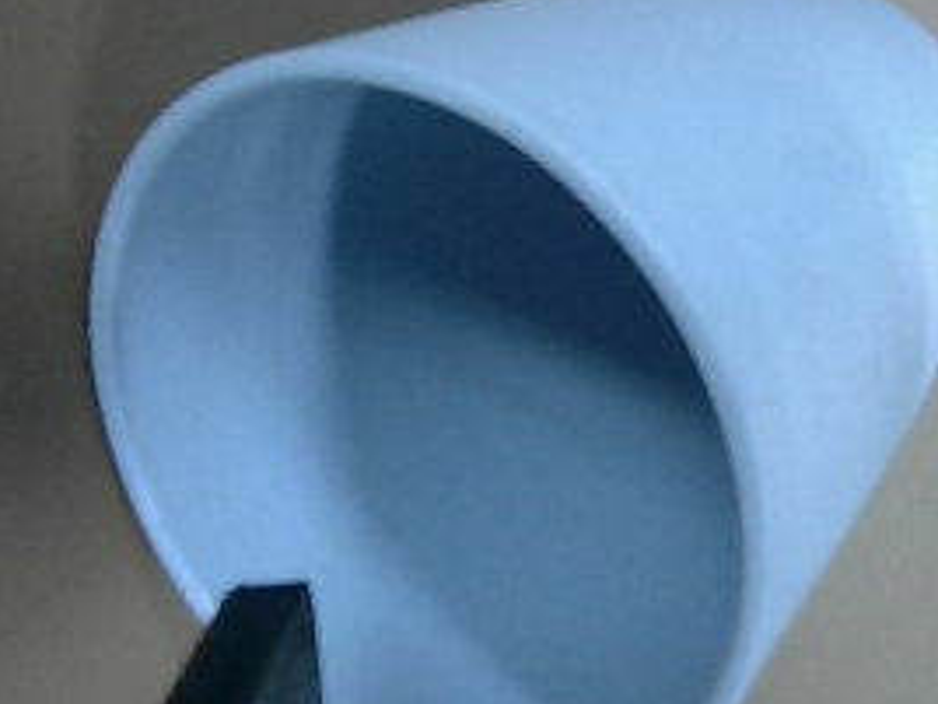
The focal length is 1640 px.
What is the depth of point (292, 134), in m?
0.183
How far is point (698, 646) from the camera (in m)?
0.173
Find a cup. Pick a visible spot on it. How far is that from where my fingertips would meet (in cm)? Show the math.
Where the fingertips would meet: at (807, 602), depth ≈ 15.9 cm
Cup: at (477, 429), depth ≈ 21.2 cm
Ahead = object depth - fingertip depth = 21.2 - 15.9 = 5.3 cm
Right of the fingertips ≈ -3.9 cm
Down from the fingertips ≈ -1.0 cm
Distance = sqrt(ahead^2 + right^2 + down^2) = sqrt(5.3^2 + (-3.9)^2 + (-1.0)^2) = 6.7 cm
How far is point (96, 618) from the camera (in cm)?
18.1
